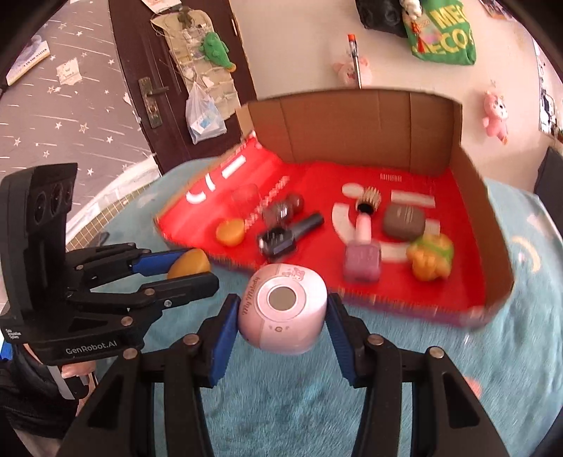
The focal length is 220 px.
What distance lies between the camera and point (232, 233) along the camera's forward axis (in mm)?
245

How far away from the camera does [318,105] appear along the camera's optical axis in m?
0.286

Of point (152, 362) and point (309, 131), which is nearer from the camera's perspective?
point (152, 362)

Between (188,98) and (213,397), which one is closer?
(213,397)

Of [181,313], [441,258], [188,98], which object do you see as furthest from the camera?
[188,98]

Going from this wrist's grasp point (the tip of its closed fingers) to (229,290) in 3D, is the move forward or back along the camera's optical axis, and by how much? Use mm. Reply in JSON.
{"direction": "forward", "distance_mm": 82}

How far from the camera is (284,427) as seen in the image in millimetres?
109

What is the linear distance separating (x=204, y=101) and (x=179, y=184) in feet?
2.047

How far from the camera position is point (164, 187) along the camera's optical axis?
1.608 feet

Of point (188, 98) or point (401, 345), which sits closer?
point (401, 345)

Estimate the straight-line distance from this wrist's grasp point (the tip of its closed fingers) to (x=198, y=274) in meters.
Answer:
0.059

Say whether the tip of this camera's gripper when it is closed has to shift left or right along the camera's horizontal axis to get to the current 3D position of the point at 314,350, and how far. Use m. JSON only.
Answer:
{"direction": "right", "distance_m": 0.024}

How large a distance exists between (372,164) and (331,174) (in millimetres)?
75

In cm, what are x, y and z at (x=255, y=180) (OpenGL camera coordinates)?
(-4.3, 10.6, -34.5)

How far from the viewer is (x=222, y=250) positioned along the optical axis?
9.80 inches

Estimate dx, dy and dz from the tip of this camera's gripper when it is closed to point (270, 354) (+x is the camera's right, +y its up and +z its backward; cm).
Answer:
(-1.0, -5.1, -2.6)

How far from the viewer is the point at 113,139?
550 millimetres

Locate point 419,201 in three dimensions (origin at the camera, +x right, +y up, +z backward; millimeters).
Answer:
(183, 57, -241)

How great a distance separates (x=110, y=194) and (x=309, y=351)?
0.861m

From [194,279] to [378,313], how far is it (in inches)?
5.60

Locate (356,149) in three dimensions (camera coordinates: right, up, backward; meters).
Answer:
(0.121, 0.154, -0.313)

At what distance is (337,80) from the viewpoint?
0.883 metres

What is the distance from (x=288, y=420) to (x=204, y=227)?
0.805 ft

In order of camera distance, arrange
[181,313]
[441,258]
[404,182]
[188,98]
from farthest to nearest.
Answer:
1. [188,98]
2. [404,182]
3. [181,313]
4. [441,258]

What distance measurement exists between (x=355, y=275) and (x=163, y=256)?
0.158m

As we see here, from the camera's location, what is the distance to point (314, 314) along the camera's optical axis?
9.7 cm

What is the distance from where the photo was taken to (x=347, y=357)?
74 millimetres
